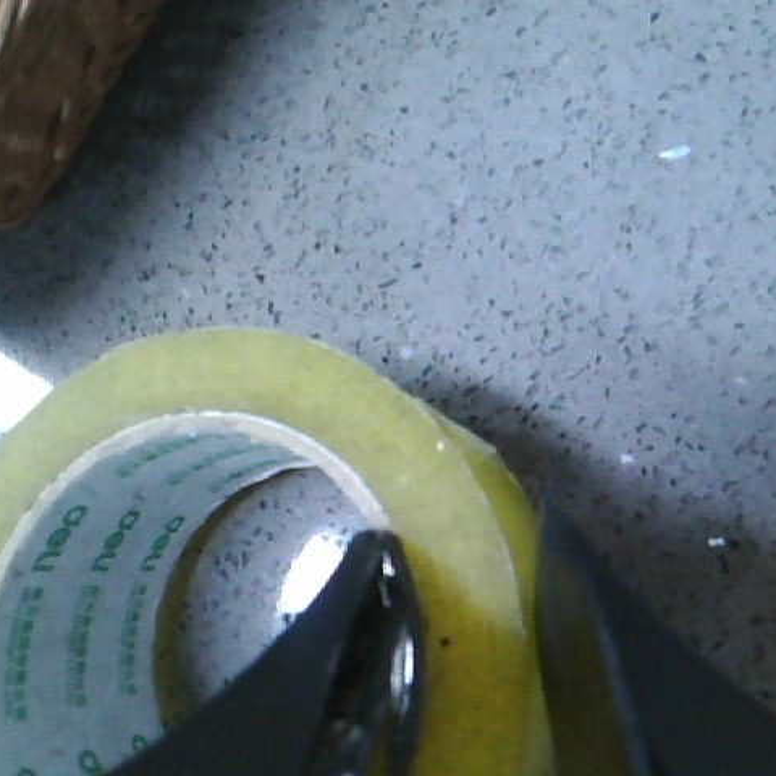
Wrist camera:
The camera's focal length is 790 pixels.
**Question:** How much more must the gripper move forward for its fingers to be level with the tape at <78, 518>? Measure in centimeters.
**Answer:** Roughly 1.9 centimeters ahead of the tips.

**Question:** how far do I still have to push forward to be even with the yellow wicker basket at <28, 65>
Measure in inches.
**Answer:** 3.8 inches from the fingertips.

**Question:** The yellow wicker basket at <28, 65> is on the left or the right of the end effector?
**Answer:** Should be left.

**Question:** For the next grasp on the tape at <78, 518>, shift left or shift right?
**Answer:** Pretty sure it's left.

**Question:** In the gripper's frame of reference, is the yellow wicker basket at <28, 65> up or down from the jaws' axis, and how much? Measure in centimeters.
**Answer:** Go 7.1 centimeters up.

